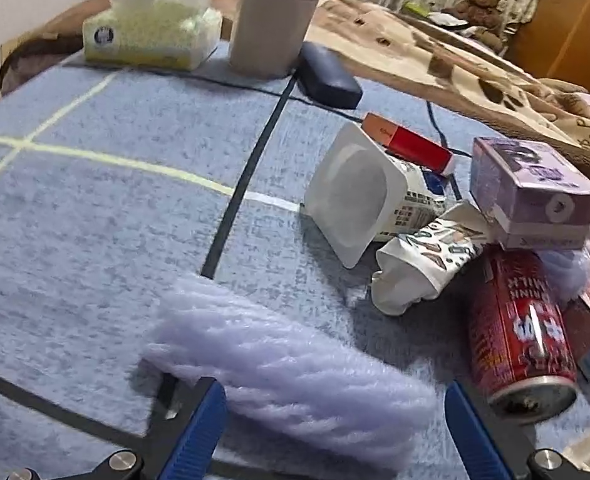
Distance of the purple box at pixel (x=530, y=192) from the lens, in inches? Estimated at 5.9 in.
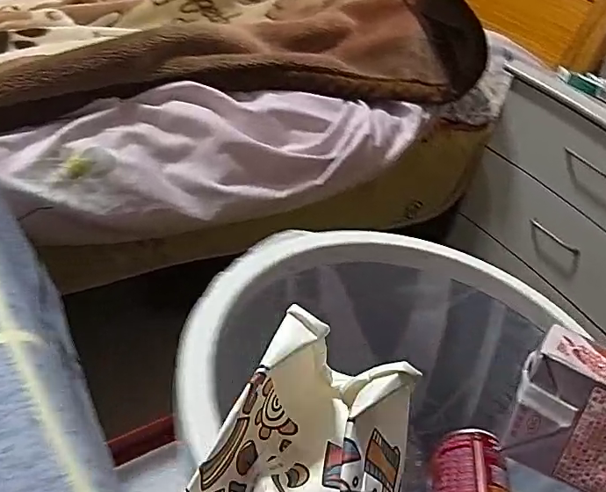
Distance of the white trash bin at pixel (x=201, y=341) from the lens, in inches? Estimated at 8.4 in.
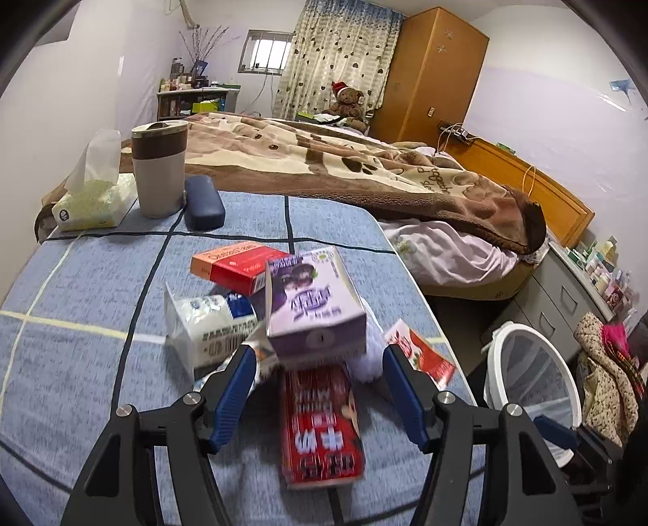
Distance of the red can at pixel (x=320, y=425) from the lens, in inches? Estimated at 4.8 in.
